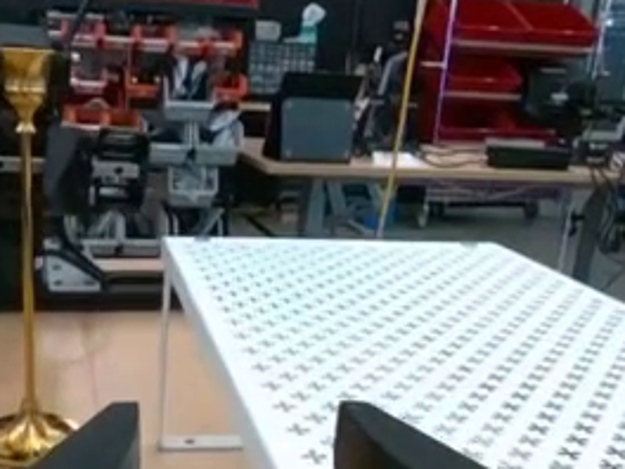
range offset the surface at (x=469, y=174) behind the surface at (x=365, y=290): 2.2 m.
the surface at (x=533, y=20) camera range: 5.2 m.
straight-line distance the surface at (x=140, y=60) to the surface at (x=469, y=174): 1.1 m.
